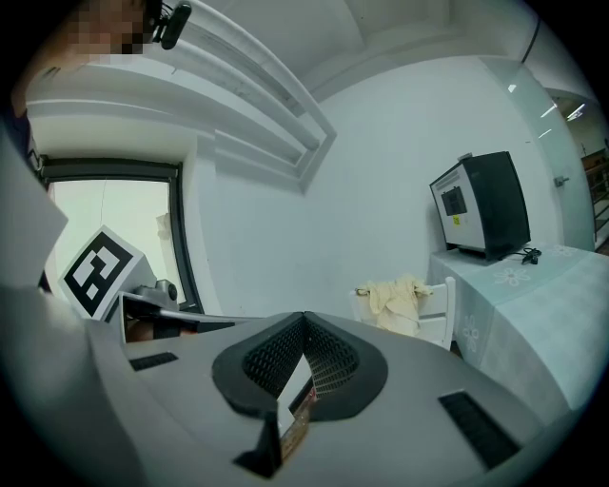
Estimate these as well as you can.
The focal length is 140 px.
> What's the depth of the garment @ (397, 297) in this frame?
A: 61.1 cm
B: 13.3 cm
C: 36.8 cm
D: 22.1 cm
C
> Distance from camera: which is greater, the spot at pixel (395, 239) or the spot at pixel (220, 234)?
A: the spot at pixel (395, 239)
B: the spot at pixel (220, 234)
A
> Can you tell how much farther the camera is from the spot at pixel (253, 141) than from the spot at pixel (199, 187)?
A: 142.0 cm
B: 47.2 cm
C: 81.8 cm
B
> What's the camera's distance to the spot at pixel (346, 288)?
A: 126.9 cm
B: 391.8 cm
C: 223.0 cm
A
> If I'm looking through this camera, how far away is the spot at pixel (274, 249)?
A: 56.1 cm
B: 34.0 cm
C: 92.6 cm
C
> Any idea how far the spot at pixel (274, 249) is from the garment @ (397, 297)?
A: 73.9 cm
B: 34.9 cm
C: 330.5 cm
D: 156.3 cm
A
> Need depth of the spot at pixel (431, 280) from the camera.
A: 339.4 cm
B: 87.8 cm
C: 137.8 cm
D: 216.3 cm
B
